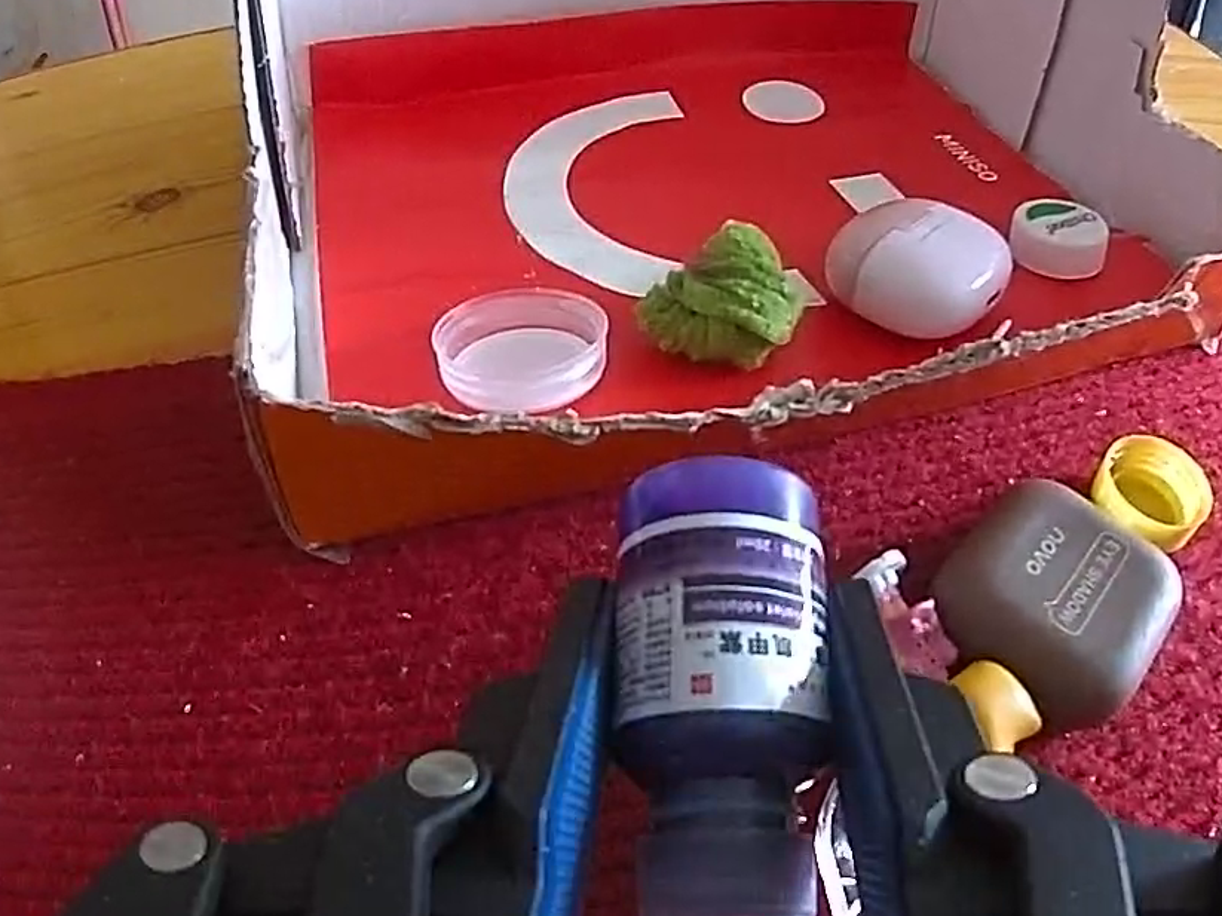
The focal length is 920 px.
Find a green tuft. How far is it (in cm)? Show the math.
Pixel: (729, 316)
Endpoints: (672, 355), (780, 260)
Apparent size = √((780 − 672)² + (355 − 260)²) = 144 px
Real size ≈ 3.5 cm
Depth = focal length × real size ÷ apparent size = 920 × 3.5 ÷ 144 = 22.4 cm
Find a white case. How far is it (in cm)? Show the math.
Pixel: (919, 272)
Endpoints: (841, 228), (992, 304)
Apparent size = √((992 − 841)² + (304 − 228)²) = 169 px
Real size ≈ 4.6 cm
Depth = focal length × real size ÷ apparent size = 920 × 4.6 ÷ 169 = 25.0 cm
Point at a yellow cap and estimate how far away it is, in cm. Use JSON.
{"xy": [1157, 490], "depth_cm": 20.9}
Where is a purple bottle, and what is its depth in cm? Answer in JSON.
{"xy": [719, 653], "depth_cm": 10.2}
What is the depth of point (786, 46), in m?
0.372
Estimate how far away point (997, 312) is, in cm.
25.8
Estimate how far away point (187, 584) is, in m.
0.170
